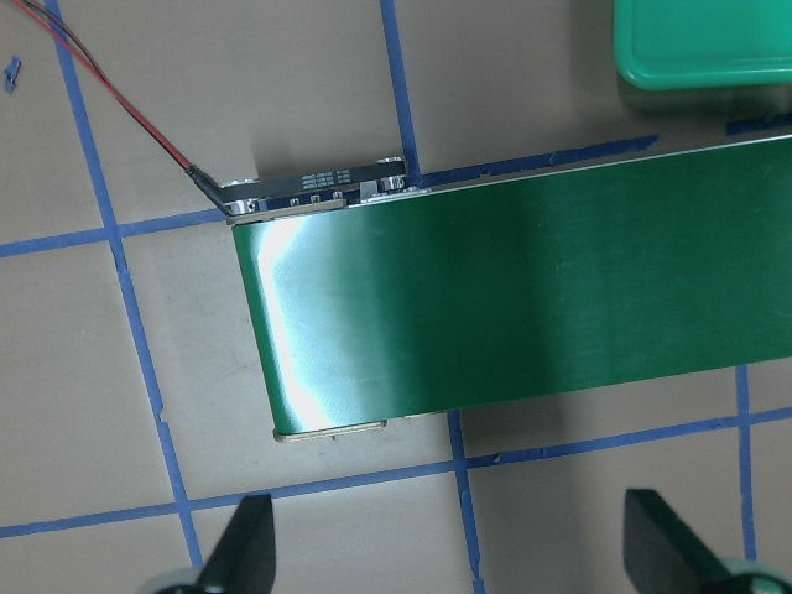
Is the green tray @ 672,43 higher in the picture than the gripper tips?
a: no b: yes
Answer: b
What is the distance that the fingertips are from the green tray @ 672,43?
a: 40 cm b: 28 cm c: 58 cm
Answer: a
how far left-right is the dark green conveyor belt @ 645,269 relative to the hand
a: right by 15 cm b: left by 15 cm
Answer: a
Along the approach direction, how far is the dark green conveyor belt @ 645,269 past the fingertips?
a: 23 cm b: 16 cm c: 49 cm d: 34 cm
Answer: a
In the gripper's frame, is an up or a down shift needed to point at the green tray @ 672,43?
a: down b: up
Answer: b
